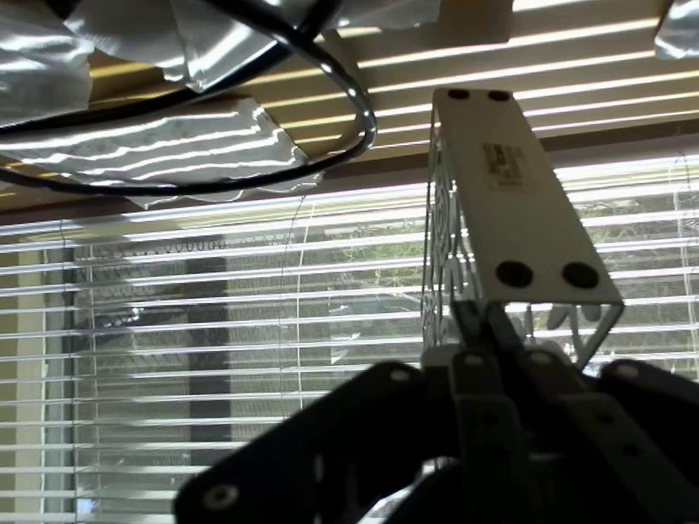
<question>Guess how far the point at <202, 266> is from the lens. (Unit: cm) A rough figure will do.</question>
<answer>49</answer>
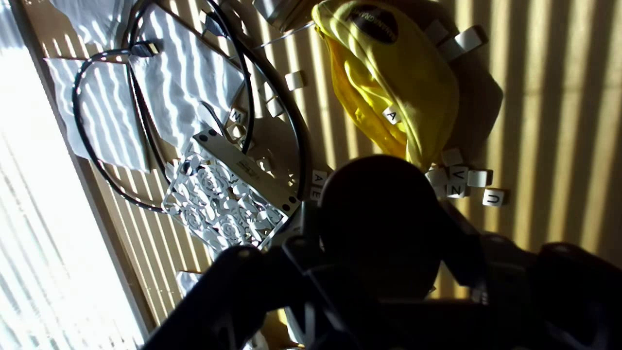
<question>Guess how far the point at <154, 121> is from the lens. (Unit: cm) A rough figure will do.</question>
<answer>52</answer>
